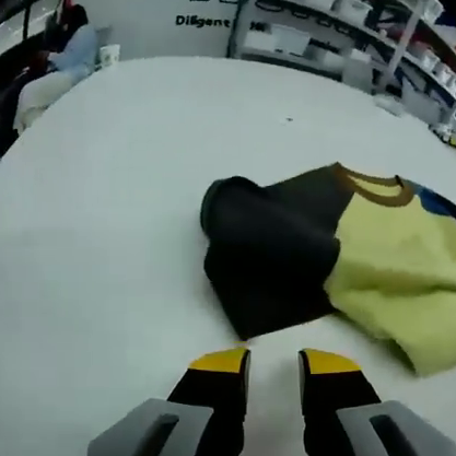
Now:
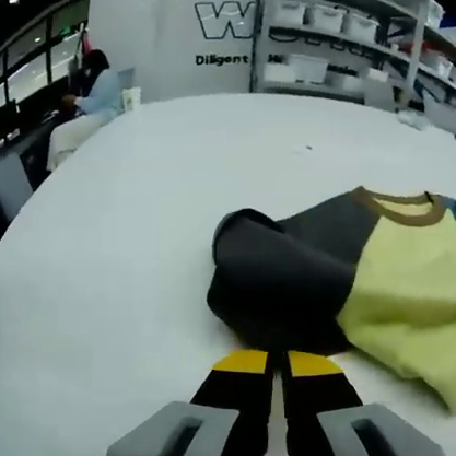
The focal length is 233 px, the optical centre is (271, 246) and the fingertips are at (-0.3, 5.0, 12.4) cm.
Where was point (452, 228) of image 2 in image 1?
[419, 212]
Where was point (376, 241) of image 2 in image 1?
[351, 215]
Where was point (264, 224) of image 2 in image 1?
[256, 193]
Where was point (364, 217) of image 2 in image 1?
[340, 192]
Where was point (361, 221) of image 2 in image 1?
[338, 196]
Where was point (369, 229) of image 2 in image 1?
[344, 203]
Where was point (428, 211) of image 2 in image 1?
[397, 193]
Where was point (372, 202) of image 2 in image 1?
[347, 179]
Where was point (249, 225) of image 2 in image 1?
[242, 194]
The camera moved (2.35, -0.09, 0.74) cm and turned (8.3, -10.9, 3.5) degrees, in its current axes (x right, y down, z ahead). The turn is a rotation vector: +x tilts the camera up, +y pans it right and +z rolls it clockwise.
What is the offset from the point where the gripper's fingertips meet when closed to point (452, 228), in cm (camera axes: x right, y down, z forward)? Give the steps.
Same point in image 1: (419, 212)
Lens distortion: too large to triangulate
Depth by eye ≈ 22.0 cm
Right of the camera ≈ 22.1 cm
Down from the camera ≈ -2.3 cm
Offset = (right, down, depth) - fingertips = (22.1, -2.3, 22.0) - (-0.3, 5.0, 12.4) = (22.4, -7.3, 9.6) cm
Between the fingers? no
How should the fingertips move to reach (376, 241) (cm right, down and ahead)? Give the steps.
Same point in image 1: (351, 215)
Lens distortion: too large to triangulate
Depth by eye ≈ 19.3 cm
Right of the camera ≈ 9.4 cm
Down from the camera ≈ -0.5 cm
Offset = (right, down, depth) - fingertips = (9.4, -0.5, 19.3) - (-0.3, 5.0, 12.4) = (9.7, -5.5, 6.9) cm
Between the fingers? no
